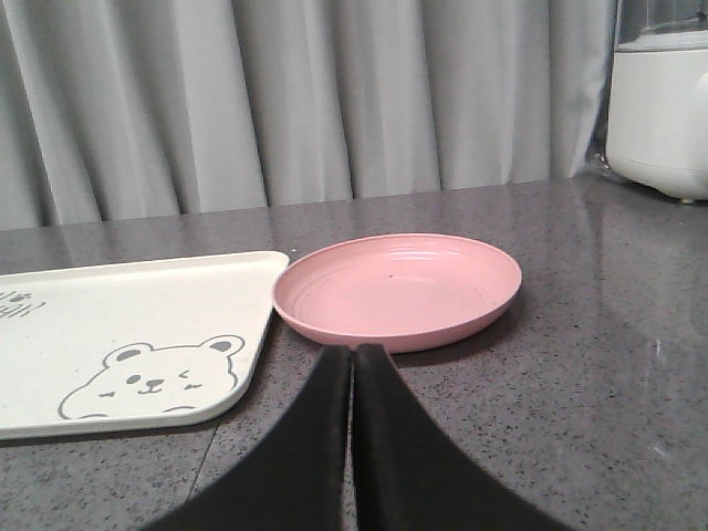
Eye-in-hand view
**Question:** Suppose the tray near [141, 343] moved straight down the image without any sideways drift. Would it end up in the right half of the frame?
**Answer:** no

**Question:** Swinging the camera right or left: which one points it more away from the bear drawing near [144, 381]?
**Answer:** right

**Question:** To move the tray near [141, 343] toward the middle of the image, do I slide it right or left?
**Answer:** right

